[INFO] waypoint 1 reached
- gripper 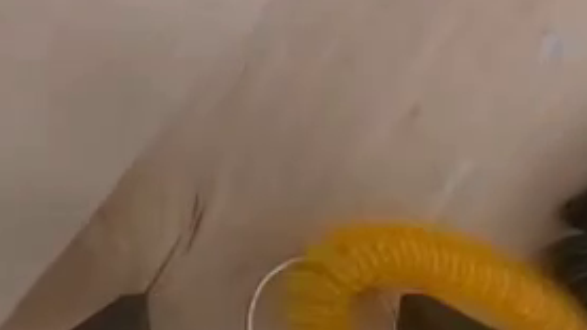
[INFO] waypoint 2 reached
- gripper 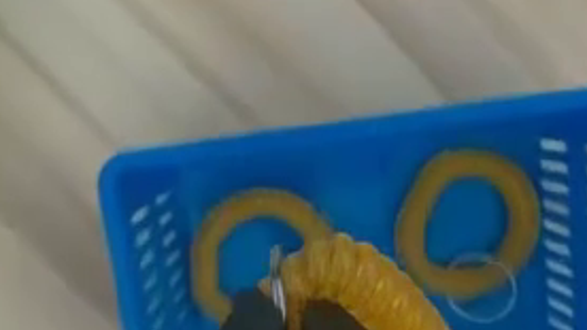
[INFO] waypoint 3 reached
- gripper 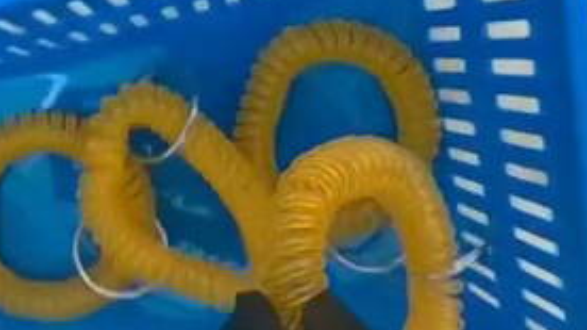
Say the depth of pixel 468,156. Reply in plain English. The z-distance from the camera to pixel 468,156 is 16.6 centimetres.
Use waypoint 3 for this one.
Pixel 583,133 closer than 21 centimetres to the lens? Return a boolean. true
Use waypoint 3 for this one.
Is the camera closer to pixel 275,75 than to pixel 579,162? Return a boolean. false
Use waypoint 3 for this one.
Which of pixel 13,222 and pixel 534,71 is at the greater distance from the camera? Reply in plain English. Of the pair pixel 13,222 and pixel 534,71, the one farther out is pixel 13,222.
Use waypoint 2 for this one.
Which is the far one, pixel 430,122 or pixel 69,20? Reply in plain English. Of pixel 430,122 and pixel 69,20, the more remote from the camera is pixel 69,20.
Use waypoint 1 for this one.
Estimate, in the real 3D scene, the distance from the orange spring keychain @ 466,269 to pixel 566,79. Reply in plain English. The direct distance between the orange spring keychain @ 466,269 and pixel 566,79 works out to 3.7 centimetres.
